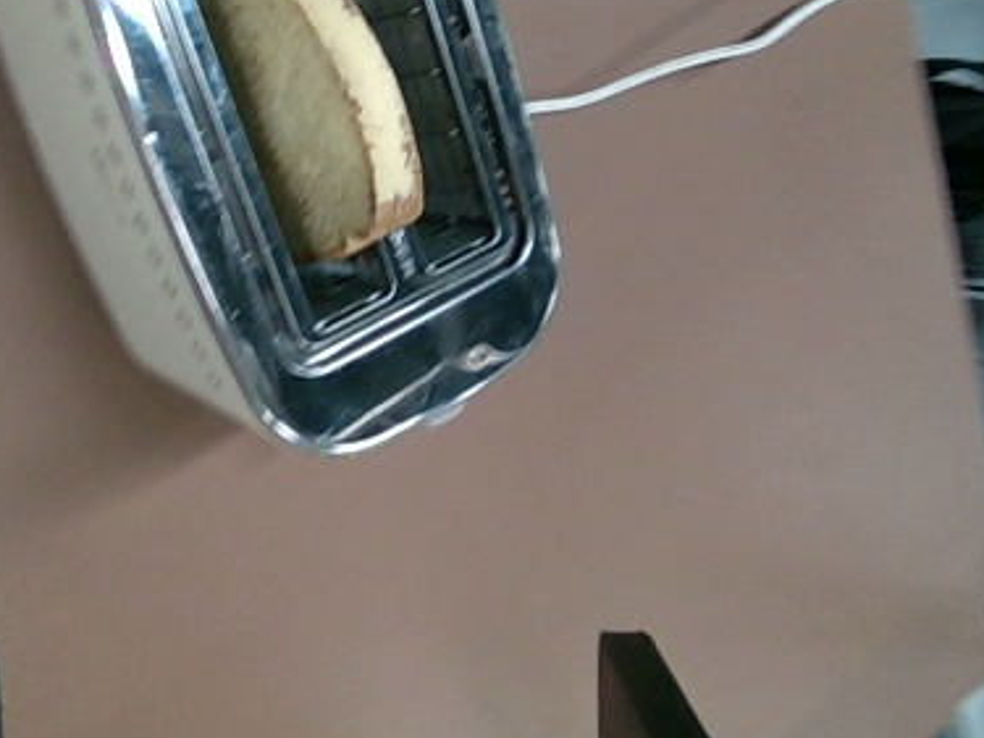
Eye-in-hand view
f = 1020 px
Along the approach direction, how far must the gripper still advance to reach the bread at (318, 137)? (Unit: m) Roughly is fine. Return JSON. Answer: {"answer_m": 0.19}
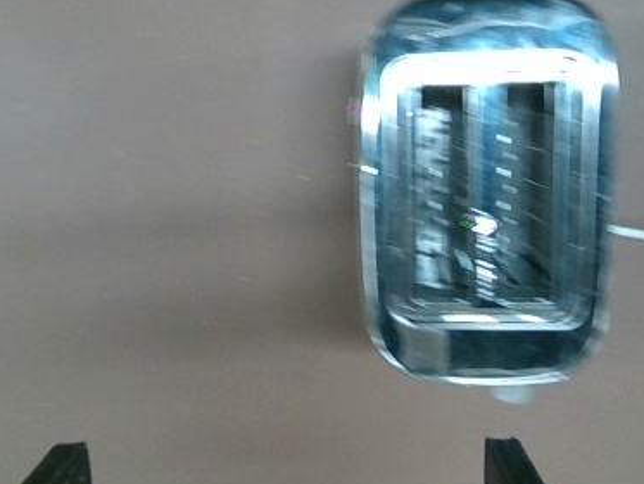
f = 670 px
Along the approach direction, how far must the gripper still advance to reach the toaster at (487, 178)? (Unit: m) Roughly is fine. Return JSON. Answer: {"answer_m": 0.27}
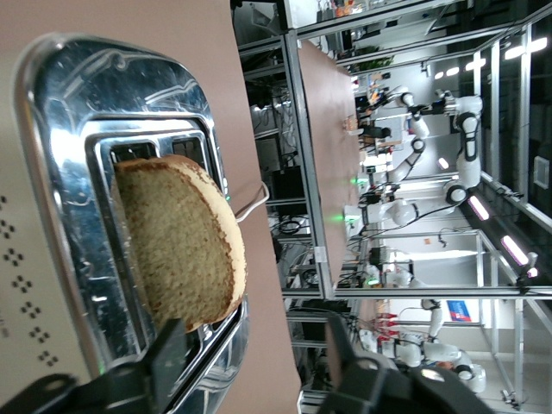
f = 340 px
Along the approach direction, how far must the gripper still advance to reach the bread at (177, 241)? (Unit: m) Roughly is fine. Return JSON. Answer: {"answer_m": 0.02}
